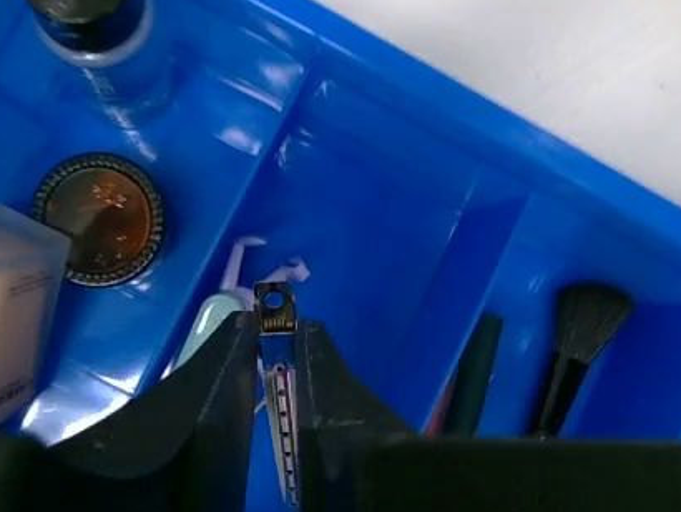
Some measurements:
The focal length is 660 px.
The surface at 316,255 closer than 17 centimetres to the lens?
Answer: No
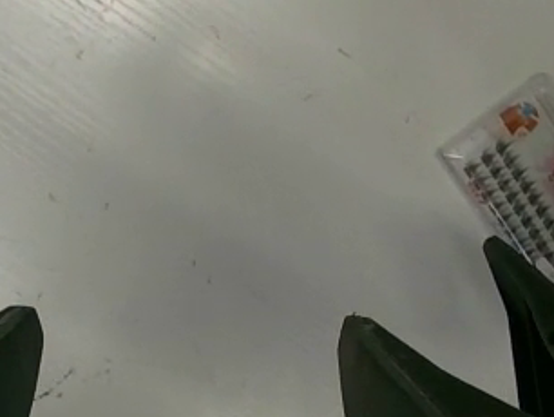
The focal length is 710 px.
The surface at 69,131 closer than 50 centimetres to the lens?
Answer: Yes
